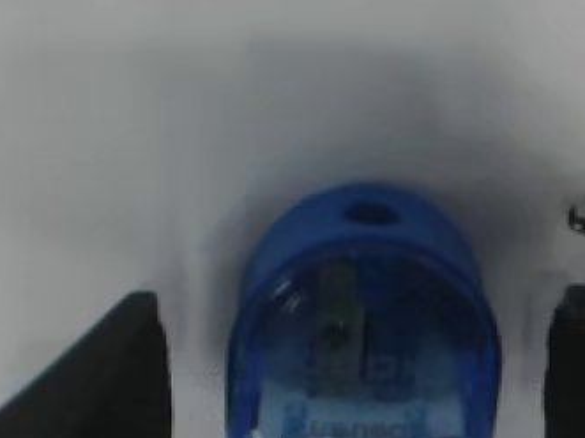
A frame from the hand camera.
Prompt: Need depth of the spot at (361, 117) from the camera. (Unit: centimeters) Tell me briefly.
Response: The camera sees the spot at (361, 117) at a depth of 12.2 cm.

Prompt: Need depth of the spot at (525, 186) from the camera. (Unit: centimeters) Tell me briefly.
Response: The distance between the lens and the spot at (525, 186) is 12.4 cm.

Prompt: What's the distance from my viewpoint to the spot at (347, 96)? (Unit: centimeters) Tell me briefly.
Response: The spot at (347, 96) has a depth from the camera of 12.1 cm.

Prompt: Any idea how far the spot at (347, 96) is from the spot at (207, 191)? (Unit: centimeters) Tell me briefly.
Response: The estimated distance from the spot at (207, 191) to the spot at (347, 96) is 2.5 cm.

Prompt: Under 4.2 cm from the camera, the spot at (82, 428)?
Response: no

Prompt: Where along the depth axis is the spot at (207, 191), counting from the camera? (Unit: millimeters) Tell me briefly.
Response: The spot at (207, 191) has a depth from the camera of 128 mm.

